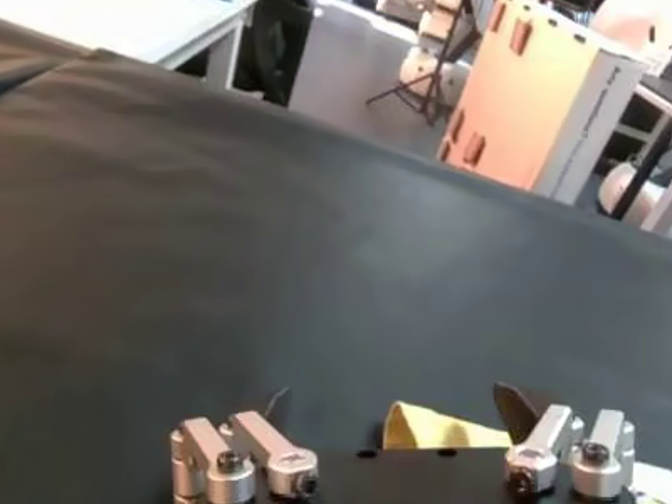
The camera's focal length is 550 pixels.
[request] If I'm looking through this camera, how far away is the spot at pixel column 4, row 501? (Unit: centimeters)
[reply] That's 17.2 centimeters.
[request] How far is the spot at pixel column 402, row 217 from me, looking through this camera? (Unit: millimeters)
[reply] Approximately 398 millimeters.
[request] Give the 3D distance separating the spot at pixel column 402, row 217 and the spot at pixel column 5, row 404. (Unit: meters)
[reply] Around 0.270 meters, point to point.
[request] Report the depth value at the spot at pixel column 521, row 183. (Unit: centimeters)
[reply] It's 121.5 centimeters away.
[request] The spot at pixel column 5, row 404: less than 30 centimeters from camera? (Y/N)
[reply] Y
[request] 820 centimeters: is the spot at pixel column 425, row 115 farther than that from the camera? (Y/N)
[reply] N
